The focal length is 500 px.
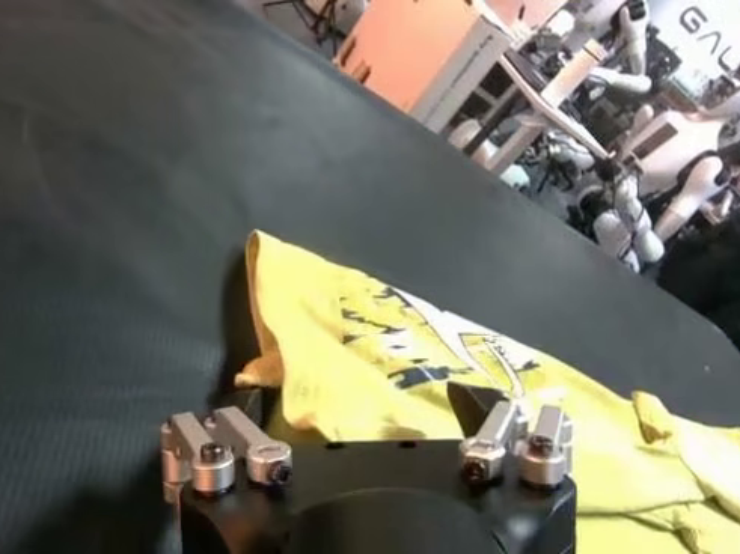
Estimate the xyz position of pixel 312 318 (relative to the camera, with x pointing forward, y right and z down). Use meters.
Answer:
(0.252, -0.030, 0.021)

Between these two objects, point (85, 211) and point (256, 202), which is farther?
point (256, 202)

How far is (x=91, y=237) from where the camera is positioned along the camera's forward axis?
218 mm

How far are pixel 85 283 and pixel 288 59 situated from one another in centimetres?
36.3

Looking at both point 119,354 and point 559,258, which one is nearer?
point 119,354

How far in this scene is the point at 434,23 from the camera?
1265 mm

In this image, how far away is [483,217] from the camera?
0.548 meters

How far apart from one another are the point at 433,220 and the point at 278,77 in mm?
193

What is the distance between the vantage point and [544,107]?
140.8cm

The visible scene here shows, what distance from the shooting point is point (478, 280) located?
0.441 meters

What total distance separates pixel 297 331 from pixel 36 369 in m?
0.114

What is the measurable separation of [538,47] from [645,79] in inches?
26.56

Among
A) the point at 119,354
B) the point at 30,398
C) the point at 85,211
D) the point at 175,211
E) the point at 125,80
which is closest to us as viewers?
the point at 30,398

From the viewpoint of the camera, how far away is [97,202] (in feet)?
0.763

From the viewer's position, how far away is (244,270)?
0.879 feet

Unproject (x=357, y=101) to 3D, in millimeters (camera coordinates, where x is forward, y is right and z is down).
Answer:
(531, -14, -188)

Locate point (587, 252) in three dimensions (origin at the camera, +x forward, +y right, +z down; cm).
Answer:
(71.5, 30.5, -3.5)

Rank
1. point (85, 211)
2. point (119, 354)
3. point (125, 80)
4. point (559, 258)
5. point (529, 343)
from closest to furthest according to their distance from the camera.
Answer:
1. point (119, 354)
2. point (85, 211)
3. point (125, 80)
4. point (529, 343)
5. point (559, 258)

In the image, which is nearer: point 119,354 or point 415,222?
point 119,354

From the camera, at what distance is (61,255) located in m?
0.202

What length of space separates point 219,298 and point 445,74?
1101 mm

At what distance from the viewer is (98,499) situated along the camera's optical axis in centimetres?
15.6
